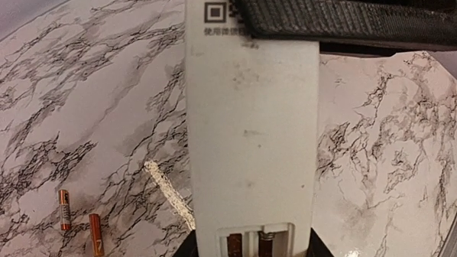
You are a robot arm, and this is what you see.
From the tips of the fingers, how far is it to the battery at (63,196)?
22.9 centimetres
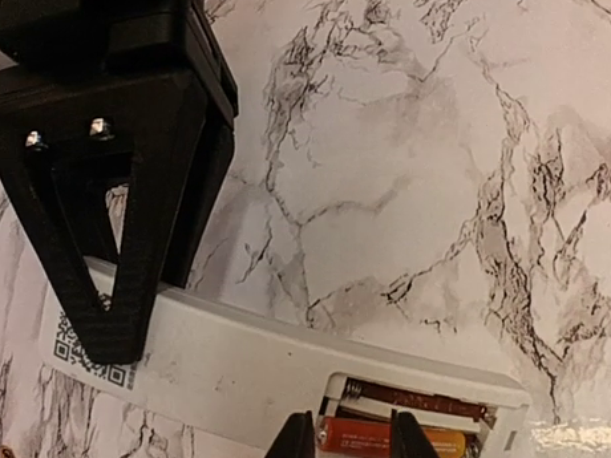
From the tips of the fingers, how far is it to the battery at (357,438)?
1.9 centimetres
